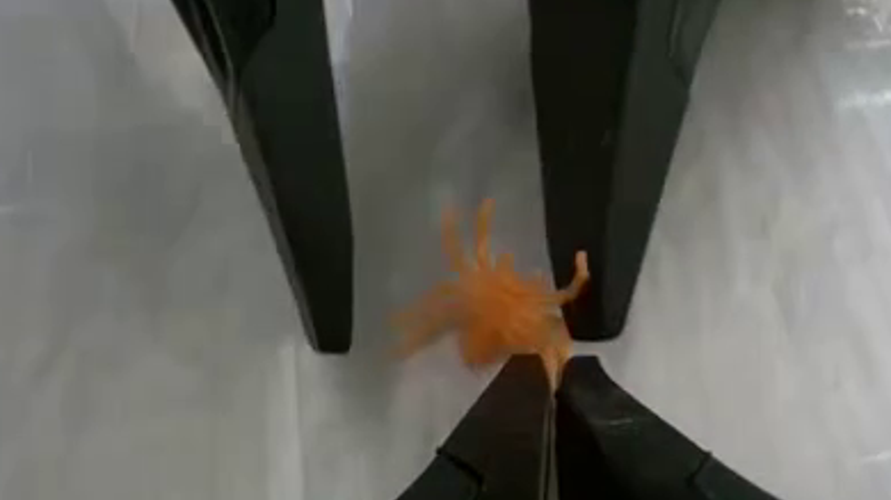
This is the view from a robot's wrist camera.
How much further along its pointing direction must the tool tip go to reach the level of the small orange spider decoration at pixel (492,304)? The small orange spider decoration at pixel (492,304) is 0.5 centimetres ahead.
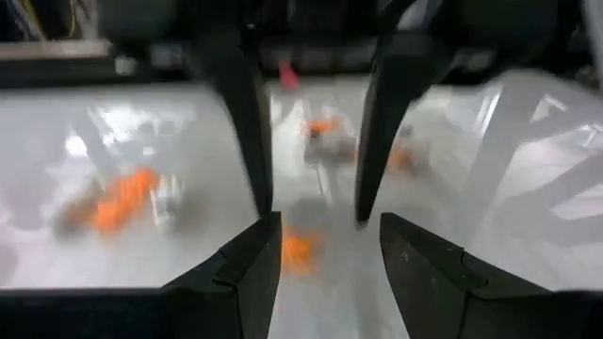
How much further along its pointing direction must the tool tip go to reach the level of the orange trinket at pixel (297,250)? The orange trinket at pixel (297,250) is 2.4 centimetres ahead.
